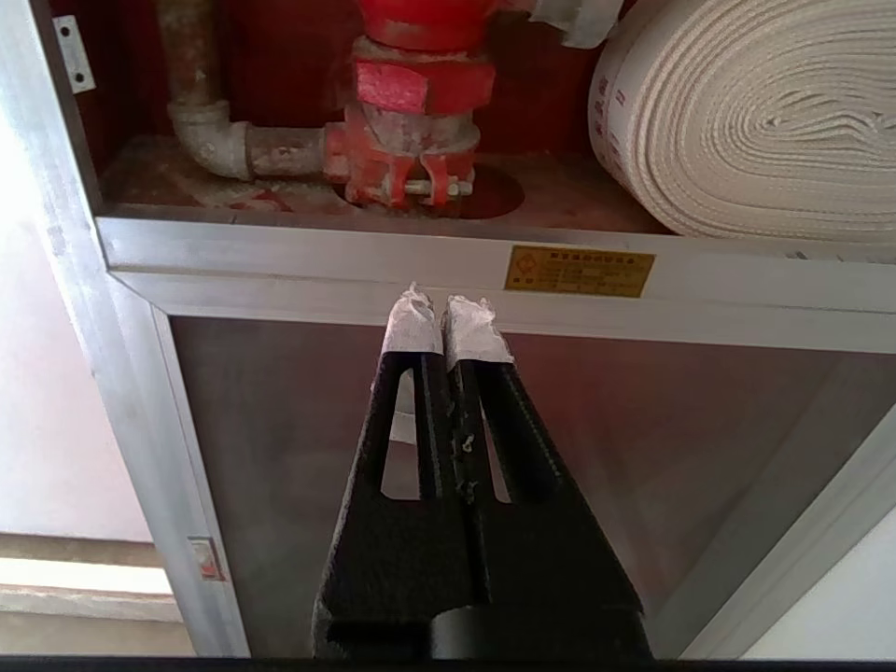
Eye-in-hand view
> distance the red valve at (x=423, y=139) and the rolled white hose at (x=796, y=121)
0.226 metres.
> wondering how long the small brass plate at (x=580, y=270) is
0.090 metres.
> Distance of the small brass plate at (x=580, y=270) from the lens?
0.389 metres.
